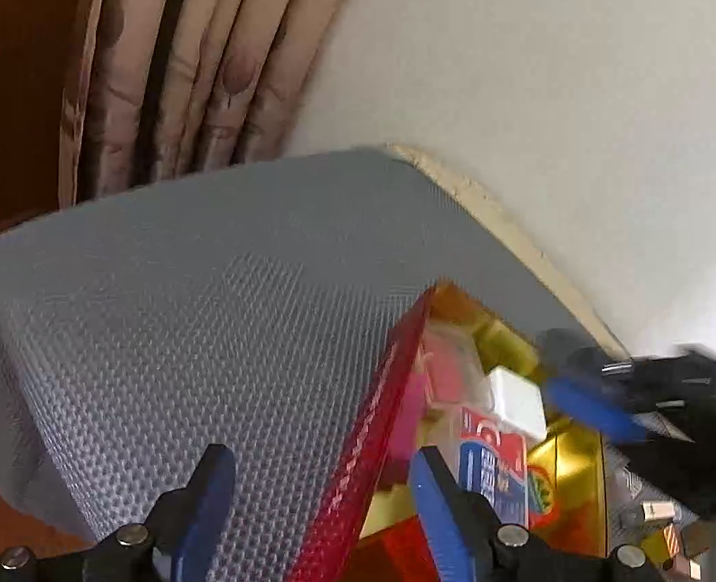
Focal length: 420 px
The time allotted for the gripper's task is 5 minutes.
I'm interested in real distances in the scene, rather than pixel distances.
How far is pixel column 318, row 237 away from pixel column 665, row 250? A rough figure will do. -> 497 mm
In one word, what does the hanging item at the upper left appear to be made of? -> Fabric
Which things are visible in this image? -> The image shows a curtain, a pale wall, a grey textured surface, an open box holding small items, and black and blue gripper parts.
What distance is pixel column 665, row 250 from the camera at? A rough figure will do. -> 499 mm
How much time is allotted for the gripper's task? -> The time allotted for the task is 5 minutes.
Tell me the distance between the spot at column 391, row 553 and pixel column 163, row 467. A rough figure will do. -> 120 mm
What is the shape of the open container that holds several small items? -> The open container is rectangular.
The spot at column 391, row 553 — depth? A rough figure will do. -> 161 mm
